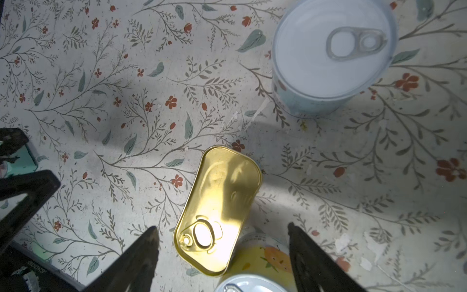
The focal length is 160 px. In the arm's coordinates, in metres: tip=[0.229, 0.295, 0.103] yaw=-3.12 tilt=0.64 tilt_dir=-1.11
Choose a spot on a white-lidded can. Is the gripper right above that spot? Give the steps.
White-lidded can: at (334, 43)
Spot straight below the gripper: (239, 212)
Offset right in the image ≈ 0.071 m
Offset up in the image ≈ 0.114 m
Image right, in the arm's axes = (cos(yaw), sin(yaw)) = (cos(-3.12), sin(-3.12)) = (-1.000, -0.022)
Image up, in the arm's axes = (-sin(yaw), cos(yaw)) = (0.022, -1.000)
Move = offset right × image right + offset up × image up = 0.071 × (-1.000, -0.022) + 0.114 × (0.022, -1.000) = (-0.068, -0.116) m
New position = tip + move = (0.229, 0.295) + (-0.068, -0.116) = (0.161, 0.179) m
Distance to move = √((-0.068)² + (-0.116)²) = 0.134 m
Lined up (within 0.02 m)? 0.134 ≥ 0.02, so no
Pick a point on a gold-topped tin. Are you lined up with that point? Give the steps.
Gold-topped tin: at (227, 181)
Spot straight below the gripper: (239, 212)
Offset right in the image ≈ -0.010 m
Offset up in the image ≈ 0.023 m
Image right, in the arm's axes = (cos(yaw), sin(yaw)) = (cos(-3.12), sin(-3.12)) = (-1.000, -0.022)
Image up, in the arm's axes = (-sin(yaw), cos(yaw)) = (0.022, -1.000)
Move = offset right × image right + offset up × image up = -0.010 × (-1.000, -0.022) + 0.023 × (0.022, -1.000) = (0.011, -0.023) m
New position = tip + move = (0.229, 0.295) + (0.011, -0.023) = (0.240, 0.272) m
Distance to move = √(0.011² + (-0.023)²) = 0.025 m
Lined up (within 0.02 m)? 0.025 ≥ 0.02, so no
